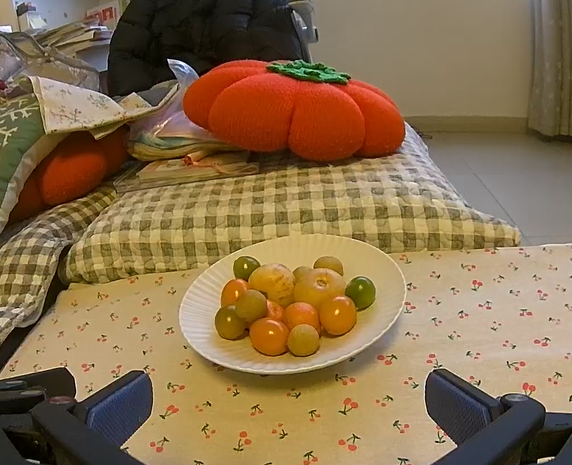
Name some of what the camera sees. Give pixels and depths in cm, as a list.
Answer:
- white plate (372, 338): 31.7 cm
- black jacket (213, 15): 120.4 cm
- orange pumpkin pillow (292, 117): 58.6 cm

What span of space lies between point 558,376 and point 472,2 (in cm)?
234.3

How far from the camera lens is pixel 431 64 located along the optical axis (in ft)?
7.109

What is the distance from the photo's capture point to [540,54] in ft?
6.081

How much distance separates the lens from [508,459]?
0.201 ft

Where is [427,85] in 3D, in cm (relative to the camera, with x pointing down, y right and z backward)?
(-85.7, 80.2, -222.4)

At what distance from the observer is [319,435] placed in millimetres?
288

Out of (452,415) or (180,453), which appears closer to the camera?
(452,415)

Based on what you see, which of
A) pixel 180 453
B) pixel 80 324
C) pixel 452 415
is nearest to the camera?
pixel 452 415

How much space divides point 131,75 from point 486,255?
109.1 centimetres

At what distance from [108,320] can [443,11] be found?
7.657ft

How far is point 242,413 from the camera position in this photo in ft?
1.050

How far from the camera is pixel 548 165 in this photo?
1730 mm

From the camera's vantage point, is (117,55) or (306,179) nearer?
(306,179)

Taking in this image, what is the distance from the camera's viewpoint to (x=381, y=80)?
2266 mm

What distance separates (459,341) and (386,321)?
85 millimetres

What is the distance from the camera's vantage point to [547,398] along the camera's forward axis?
277 millimetres

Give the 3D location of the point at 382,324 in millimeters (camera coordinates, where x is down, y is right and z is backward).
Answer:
(75, 80, -337)
